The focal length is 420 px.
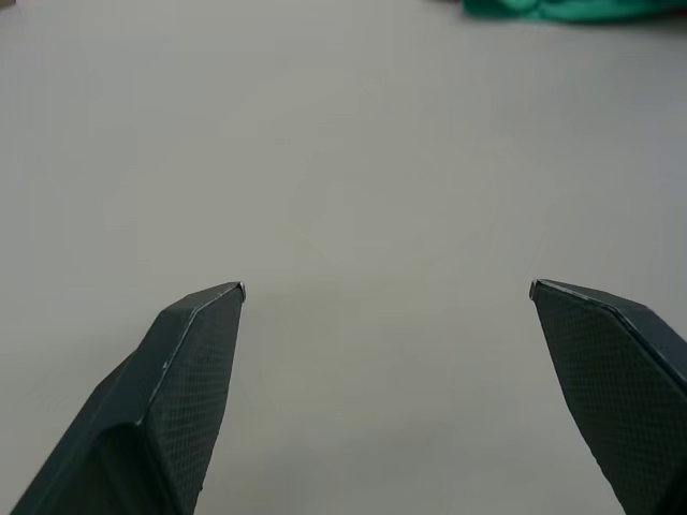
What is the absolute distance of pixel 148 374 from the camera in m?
0.060

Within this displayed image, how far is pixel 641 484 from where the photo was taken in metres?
0.065

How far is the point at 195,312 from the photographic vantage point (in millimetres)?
72

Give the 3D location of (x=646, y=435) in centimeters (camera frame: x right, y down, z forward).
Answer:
(4.6, 2.7, 6.4)

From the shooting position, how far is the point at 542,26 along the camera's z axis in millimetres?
325

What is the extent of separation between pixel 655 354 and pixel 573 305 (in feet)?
0.070

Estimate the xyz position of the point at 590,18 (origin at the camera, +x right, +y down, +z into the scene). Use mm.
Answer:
(190, -183, 319)

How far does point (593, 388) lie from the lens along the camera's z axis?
0.251ft

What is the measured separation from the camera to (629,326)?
0.224ft

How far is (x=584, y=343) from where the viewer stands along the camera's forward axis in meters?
0.079

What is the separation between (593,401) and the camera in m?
0.076

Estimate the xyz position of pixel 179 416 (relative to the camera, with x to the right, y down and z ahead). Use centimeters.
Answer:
(-2.5, 2.4, 6.3)

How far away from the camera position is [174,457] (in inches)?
2.40

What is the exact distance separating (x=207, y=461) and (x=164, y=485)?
0.014 meters
